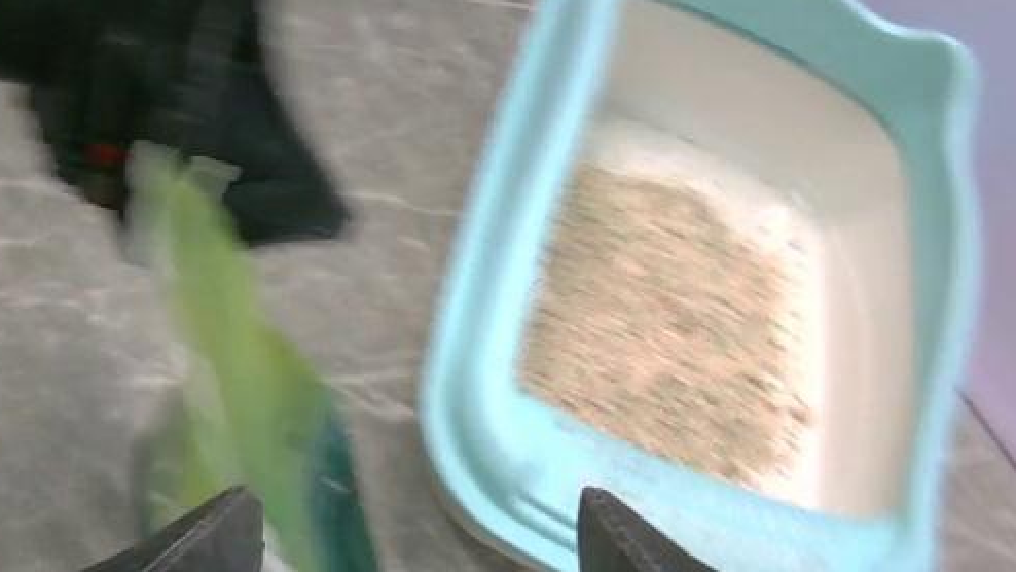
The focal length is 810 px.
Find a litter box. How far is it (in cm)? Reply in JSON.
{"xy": [698, 42], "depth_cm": 63.4}
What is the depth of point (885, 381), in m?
0.561
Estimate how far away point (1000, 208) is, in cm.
61.9
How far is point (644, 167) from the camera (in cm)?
67.3
